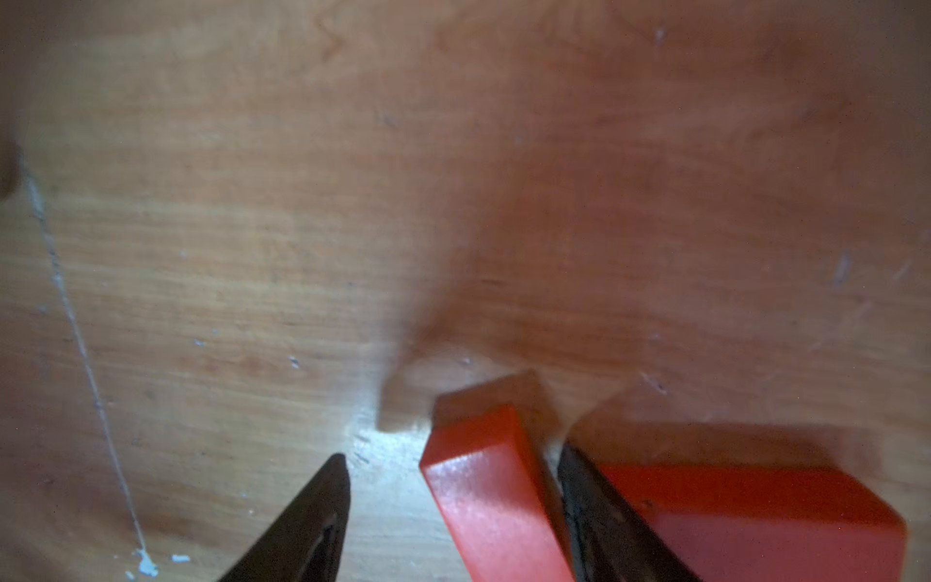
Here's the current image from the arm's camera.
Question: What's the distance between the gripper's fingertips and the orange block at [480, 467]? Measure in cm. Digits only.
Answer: 1.2

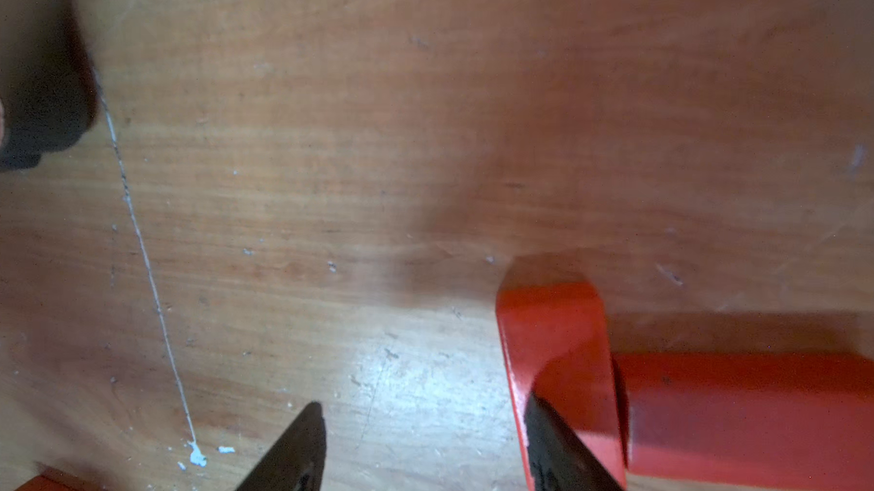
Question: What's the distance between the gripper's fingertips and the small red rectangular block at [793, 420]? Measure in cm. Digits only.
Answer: 9.4

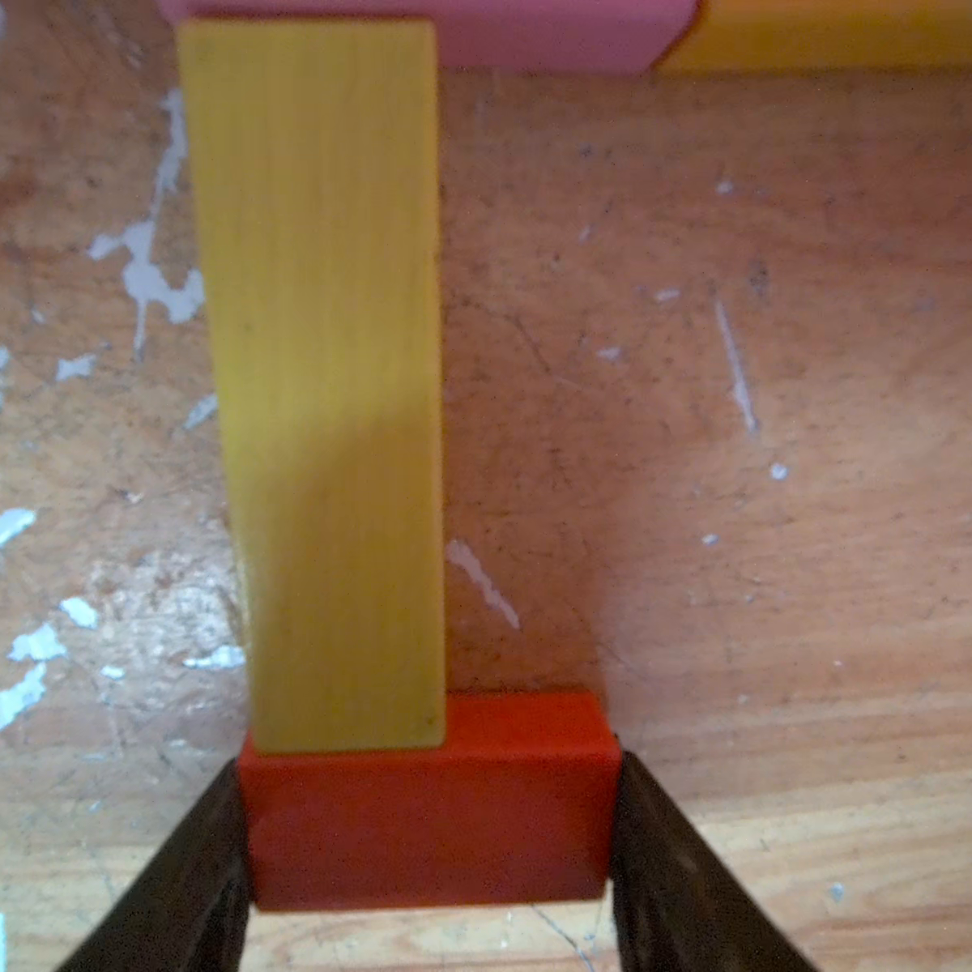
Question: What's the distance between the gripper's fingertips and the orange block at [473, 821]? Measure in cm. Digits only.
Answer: 1.0

